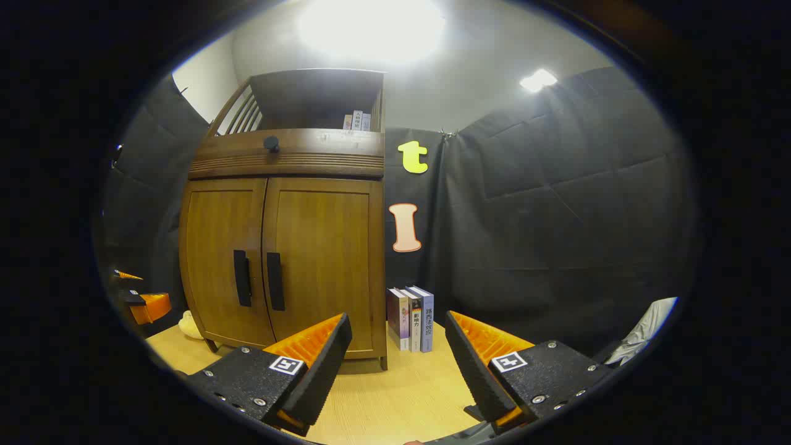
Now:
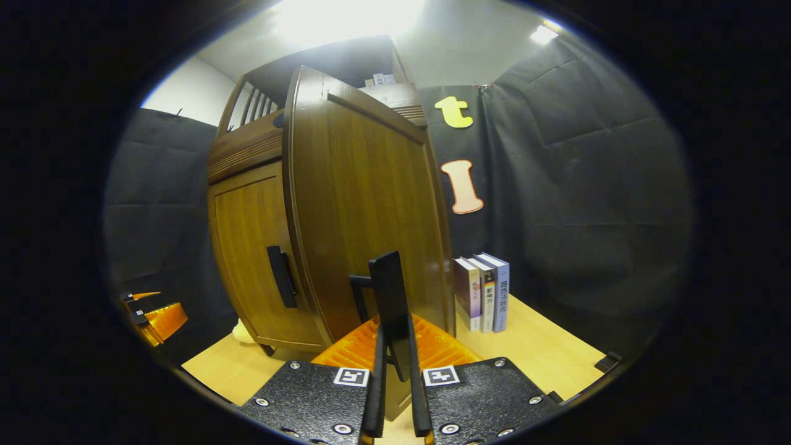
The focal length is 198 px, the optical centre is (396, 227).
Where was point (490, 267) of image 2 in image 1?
[418, 297]
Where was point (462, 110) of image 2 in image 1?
[421, 156]
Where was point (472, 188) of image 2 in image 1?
[413, 230]
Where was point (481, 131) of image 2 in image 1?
[433, 179]
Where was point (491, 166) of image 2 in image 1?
[434, 212]
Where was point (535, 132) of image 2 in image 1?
[480, 185]
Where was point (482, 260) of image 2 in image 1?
[412, 291]
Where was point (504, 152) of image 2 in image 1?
[448, 200]
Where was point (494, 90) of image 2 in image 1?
[455, 140]
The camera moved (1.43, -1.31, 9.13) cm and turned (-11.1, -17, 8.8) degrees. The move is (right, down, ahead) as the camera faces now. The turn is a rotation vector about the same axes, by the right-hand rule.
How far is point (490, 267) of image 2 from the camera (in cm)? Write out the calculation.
Same point in image 1: (418, 297)
Lens distortion: too large to triangulate
Depth by eye ≈ 47.9 cm
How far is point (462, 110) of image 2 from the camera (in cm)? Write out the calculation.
Same point in image 1: (421, 156)
Lens distortion: too large to triangulate
Depth by eye ≈ 98.8 cm
